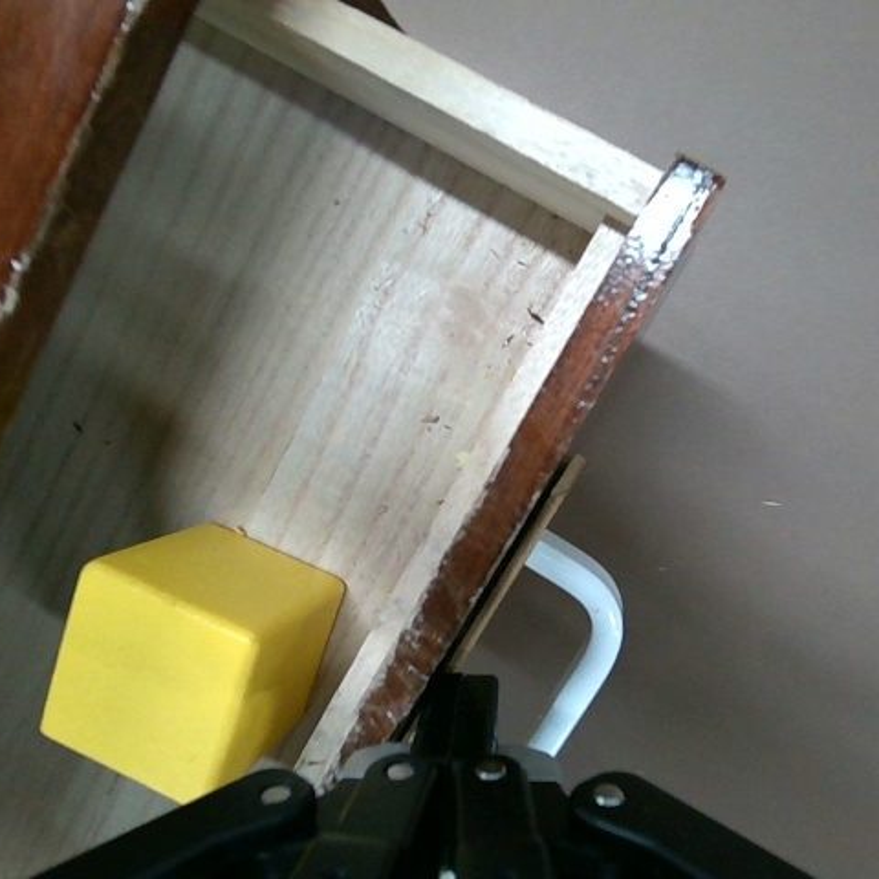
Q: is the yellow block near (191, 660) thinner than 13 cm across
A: yes
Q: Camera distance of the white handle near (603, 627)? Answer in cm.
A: The depth is 22 cm.
